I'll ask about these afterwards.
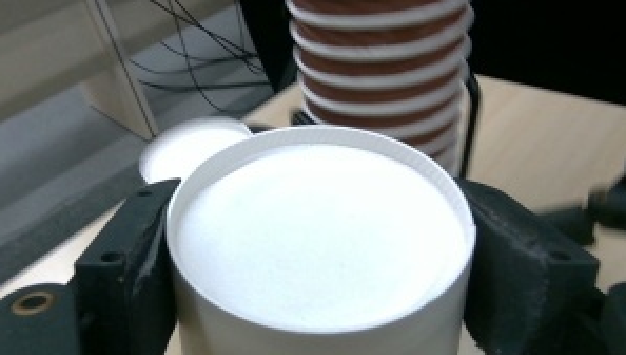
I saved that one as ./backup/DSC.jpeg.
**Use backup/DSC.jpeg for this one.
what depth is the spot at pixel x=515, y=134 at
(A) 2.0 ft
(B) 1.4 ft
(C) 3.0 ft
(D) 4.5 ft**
B

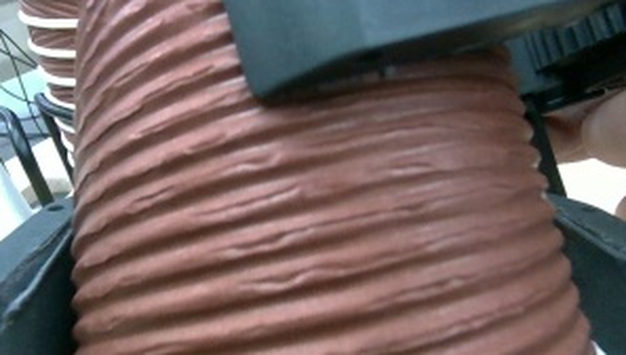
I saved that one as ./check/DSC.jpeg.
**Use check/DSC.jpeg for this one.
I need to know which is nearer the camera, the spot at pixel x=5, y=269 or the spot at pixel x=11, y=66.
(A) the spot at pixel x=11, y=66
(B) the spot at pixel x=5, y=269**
B

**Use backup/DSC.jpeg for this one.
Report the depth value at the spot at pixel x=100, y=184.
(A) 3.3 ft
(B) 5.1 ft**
B

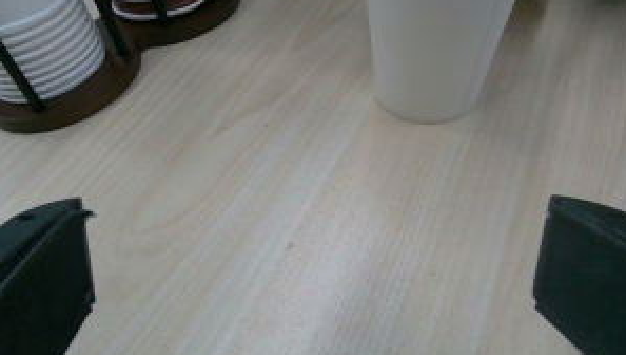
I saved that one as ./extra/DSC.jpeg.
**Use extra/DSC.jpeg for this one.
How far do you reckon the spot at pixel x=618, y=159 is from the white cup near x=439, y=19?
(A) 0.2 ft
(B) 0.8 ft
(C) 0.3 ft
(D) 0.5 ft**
C

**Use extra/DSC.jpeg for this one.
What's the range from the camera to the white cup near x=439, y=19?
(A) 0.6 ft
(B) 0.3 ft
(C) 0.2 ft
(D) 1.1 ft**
A

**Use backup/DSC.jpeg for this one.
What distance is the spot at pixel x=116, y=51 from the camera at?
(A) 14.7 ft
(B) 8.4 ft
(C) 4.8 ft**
C

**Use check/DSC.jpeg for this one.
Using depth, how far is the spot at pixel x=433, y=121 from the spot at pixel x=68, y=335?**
0.2 ft

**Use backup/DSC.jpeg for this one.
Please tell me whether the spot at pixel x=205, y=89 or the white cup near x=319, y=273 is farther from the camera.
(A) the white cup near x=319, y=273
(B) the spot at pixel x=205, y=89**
B

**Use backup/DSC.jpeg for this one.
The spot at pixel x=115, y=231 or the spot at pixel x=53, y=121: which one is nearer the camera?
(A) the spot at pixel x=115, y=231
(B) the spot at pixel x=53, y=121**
A

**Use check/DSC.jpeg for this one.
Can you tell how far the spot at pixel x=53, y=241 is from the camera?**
0.2 ft

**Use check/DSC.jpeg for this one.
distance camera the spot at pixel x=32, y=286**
0.2 ft

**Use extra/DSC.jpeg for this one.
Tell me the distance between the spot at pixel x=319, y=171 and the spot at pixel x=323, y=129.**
0.1 ft

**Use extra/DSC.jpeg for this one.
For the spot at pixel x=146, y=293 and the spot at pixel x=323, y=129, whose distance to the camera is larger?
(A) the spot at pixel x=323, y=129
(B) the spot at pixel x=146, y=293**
A

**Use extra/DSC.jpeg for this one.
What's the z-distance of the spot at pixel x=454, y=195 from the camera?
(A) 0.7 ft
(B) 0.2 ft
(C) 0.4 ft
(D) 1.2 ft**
A

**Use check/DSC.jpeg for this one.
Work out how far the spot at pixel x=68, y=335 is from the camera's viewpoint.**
0.2 ft

